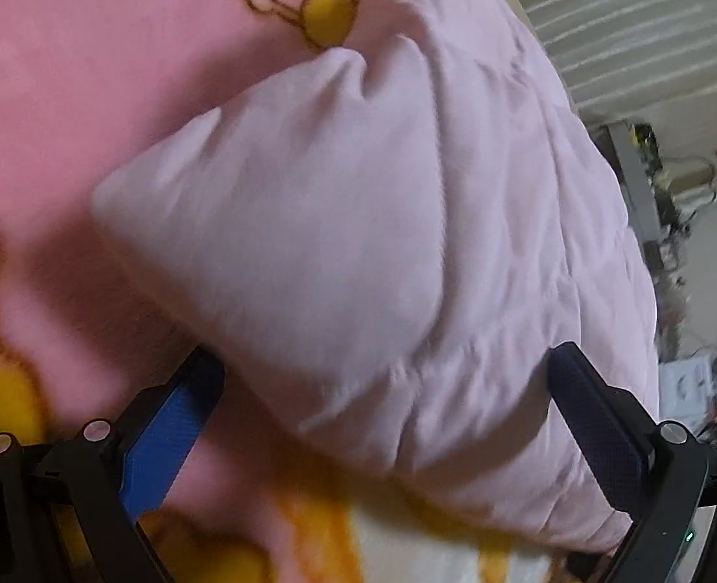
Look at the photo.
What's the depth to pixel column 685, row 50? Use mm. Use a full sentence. Pixel column 685, row 50 appears at a camera distance of 1597 millimeters.
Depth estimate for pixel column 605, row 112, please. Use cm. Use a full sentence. The z-distance from the camera to pixel column 605, row 112 is 224.2 centimeters.
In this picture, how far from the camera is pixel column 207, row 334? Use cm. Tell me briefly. The depth of pixel column 207, row 334 is 8.1 centimeters.
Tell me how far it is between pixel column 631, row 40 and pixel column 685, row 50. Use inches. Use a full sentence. In the real scene, pixel column 631, row 40 and pixel column 685, row 50 are separated by 16.8 inches, point to point.
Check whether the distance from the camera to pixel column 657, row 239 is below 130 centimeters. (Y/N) N
